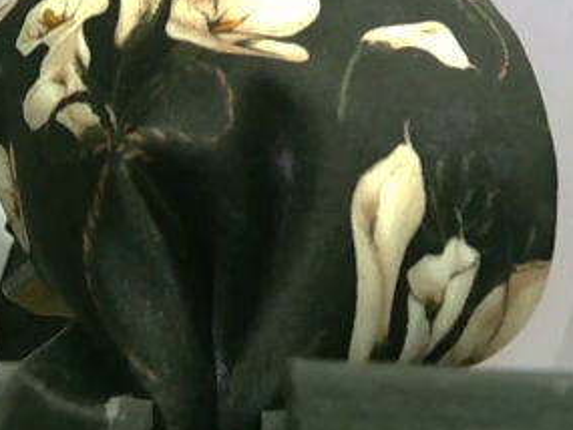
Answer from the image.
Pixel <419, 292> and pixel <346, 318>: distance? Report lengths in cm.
Straight line: 0.8cm.

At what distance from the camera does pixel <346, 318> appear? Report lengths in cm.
It's 7.0cm away.

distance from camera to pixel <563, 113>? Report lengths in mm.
862mm or so.

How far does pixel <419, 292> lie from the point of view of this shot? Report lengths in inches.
About 2.9in.

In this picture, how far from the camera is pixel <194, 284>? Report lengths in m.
Looks like 0.072m.

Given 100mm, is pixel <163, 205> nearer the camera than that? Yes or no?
yes

